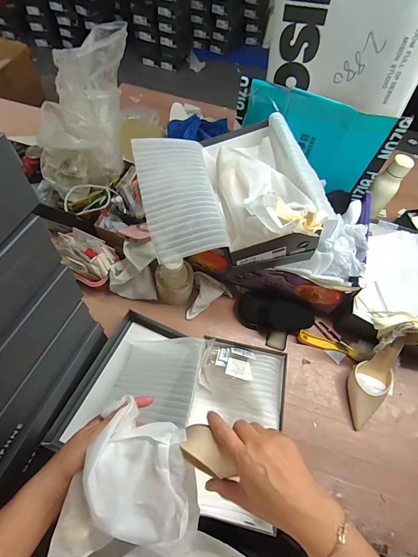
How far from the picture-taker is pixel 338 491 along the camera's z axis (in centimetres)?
57.6

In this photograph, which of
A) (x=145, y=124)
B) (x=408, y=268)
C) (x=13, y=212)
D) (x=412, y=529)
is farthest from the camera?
(x=145, y=124)

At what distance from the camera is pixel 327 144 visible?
2.264ft

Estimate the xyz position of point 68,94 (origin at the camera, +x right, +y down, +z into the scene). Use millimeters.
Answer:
(-318, -417, 682)

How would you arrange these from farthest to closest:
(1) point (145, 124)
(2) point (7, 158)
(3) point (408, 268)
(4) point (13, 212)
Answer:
(1) point (145, 124) > (3) point (408, 268) > (4) point (13, 212) > (2) point (7, 158)

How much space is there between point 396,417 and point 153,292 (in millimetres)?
608

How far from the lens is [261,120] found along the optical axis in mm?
696

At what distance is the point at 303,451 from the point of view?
0.60m

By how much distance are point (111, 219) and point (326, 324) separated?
594 millimetres

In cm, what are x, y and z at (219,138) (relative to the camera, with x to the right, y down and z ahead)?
(2.4, -32.6, 70.3)

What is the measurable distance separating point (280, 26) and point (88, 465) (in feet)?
2.48

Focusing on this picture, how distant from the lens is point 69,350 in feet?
1.84

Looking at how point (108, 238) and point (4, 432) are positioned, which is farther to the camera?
point (108, 238)

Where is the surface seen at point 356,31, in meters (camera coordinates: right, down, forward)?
(0.254, -0.426, 0.521)

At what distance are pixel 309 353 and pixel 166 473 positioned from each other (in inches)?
18.18

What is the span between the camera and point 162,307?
74.6 centimetres

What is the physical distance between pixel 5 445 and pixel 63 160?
1.981 ft

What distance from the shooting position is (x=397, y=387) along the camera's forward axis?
2.280 ft

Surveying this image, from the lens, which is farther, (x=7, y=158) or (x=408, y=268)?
(x=408, y=268)

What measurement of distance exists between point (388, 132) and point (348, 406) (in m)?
0.58

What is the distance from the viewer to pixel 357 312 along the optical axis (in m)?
0.75

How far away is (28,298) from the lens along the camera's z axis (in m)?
0.42

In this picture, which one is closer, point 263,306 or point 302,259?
point 302,259
